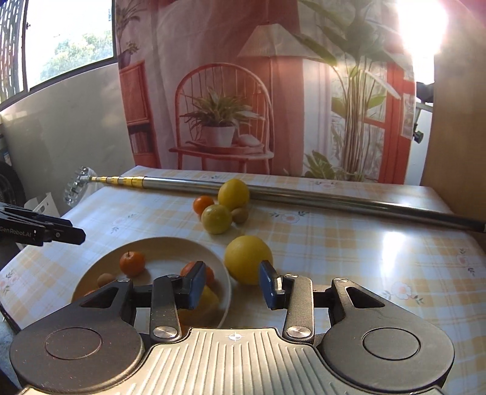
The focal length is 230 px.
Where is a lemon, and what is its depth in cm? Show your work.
Position in the image: (245, 252)
Opposite edges: (233, 277), (261, 239)
Apparent size = sqrt((261 - 233)^2 + (277 - 239)^2) = 47 px
Actual size ≈ 5.3 cm
Distance = focal length * actual size / apparent size = 230 * 5.3 / 47 = 25.9 cm
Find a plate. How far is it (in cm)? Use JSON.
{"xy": [166, 254], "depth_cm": 30.4}
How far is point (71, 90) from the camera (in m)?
0.951
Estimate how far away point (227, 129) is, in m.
0.828
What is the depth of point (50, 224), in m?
0.180
